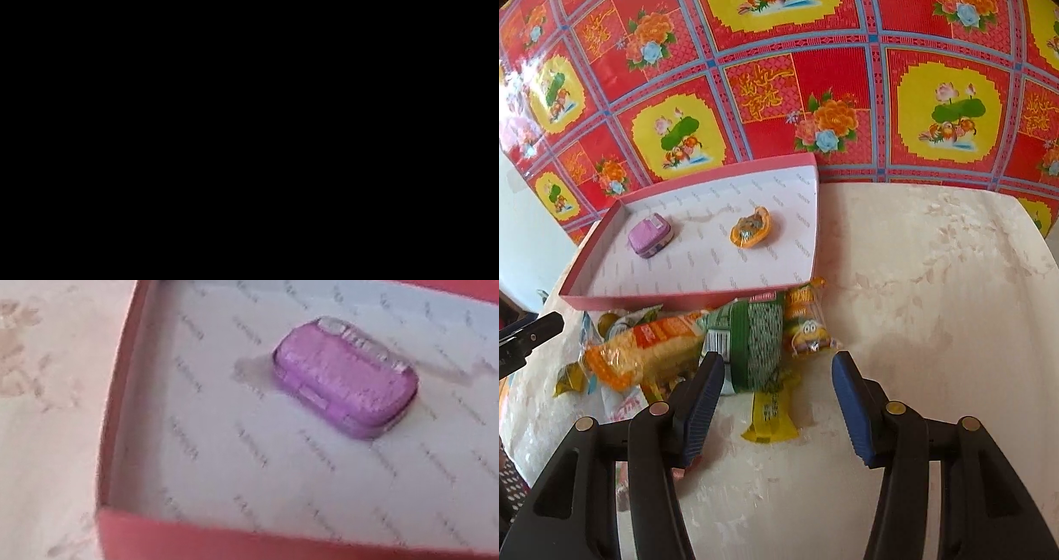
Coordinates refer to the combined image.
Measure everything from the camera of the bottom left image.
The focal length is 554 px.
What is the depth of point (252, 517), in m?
0.19
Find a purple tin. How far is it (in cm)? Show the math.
Location: (342, 387)
Edges: (287, 335), (401, 417)
Size in pixels = sqrt((401 - 287)**2 + (417 - 335)**2) = 140 px
True size ~ 5.9 cm
Distance = focal length * true size / size in pixels = 554 * 5.9 / 140 = 23.3 cm
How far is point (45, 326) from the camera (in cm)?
24.7
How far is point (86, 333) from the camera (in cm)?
24.7
